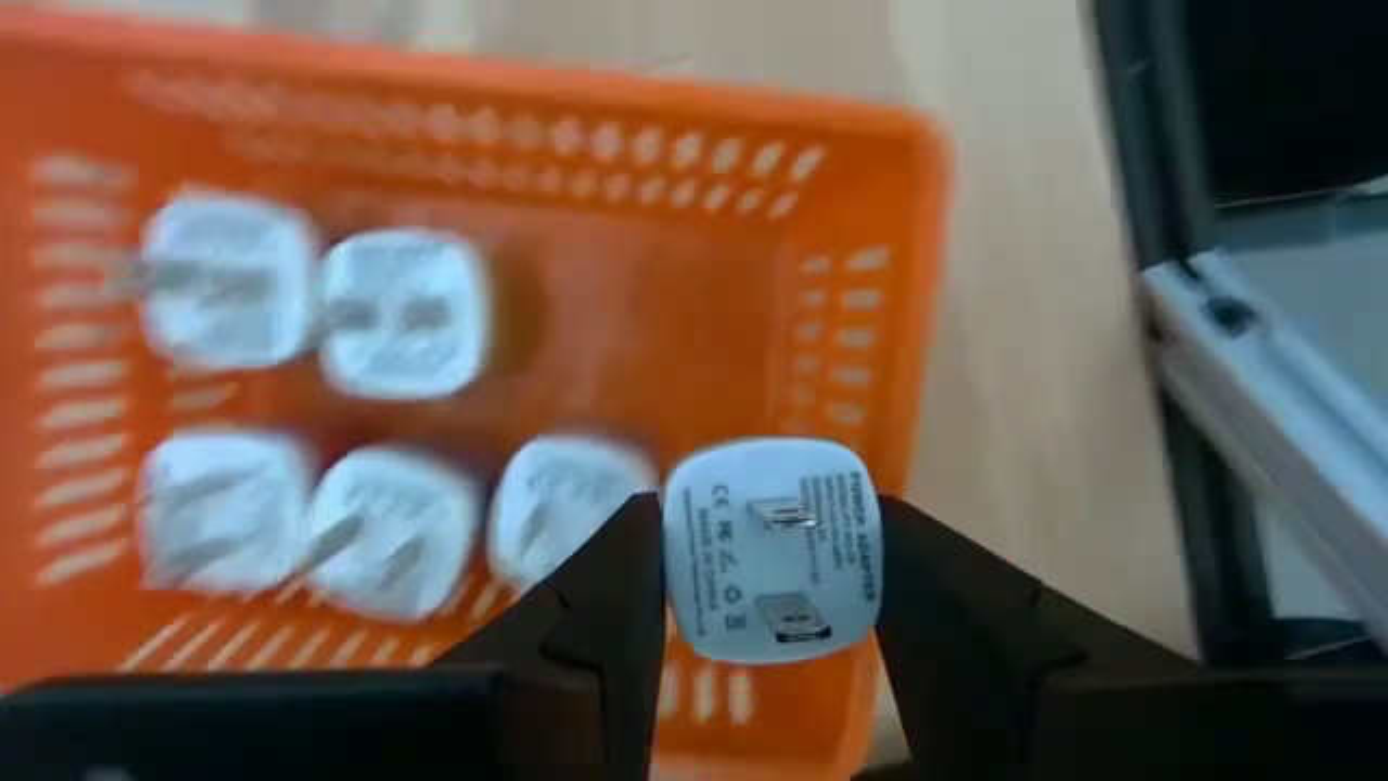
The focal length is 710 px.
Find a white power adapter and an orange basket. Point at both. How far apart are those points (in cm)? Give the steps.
White power adapter: at (773, 513), depth ≈ 9.2 cm
Orange basket: at (705, 218), depth ≈ 15.6 cm
Difference across the image ≈ 5.5 cm
Depth difference = 15.6 - 9.2 = 6.4 cm
Straight-line distance = sqrt(difference across the image^2 + depth difference^2) = sqrt(5.5^2 + 6.4^2) = 8.4 cm
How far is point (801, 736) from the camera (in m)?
0.12
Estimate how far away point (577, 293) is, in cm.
15.8
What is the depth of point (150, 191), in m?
0.12
